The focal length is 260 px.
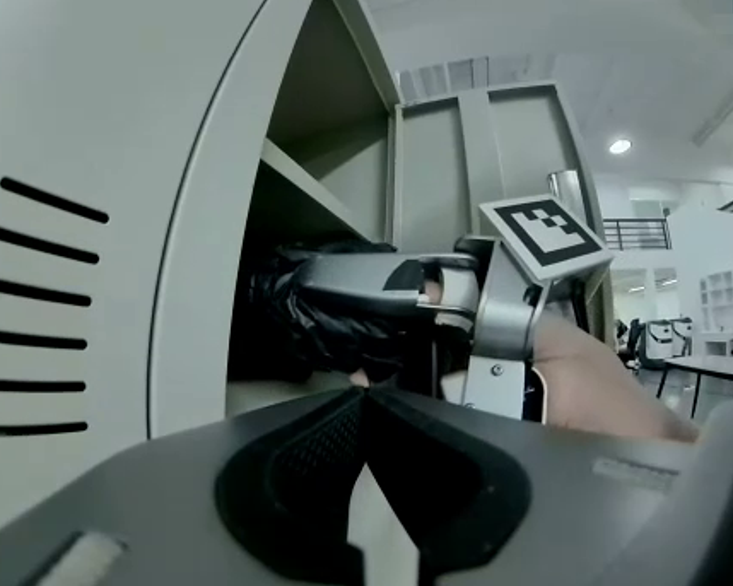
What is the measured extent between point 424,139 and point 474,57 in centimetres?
103.5

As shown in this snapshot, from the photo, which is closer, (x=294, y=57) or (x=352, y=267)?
(x=352, y=267)

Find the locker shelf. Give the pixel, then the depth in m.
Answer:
(325,197), 0.258 m

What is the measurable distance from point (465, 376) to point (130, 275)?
137 mm

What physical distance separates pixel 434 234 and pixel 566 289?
195 mm

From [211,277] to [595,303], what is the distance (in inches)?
13.02

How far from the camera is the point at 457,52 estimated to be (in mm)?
826

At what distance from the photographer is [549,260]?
11.5 centimetres

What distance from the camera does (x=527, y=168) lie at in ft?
0.902

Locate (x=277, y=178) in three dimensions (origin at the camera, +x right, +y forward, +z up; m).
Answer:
(-0.076, 0.199, 0.097)

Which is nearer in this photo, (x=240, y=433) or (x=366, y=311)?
(x=240, y=433)

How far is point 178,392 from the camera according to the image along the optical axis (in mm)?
69

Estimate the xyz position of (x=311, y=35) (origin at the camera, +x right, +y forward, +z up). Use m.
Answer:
(-0.065, 0.221, 0.310)

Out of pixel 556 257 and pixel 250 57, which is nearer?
pixel 250 57

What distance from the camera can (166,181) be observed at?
62 millimetres

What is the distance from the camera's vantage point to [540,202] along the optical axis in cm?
14.2

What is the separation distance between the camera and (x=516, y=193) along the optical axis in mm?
277

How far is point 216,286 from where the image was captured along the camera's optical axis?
0.083m
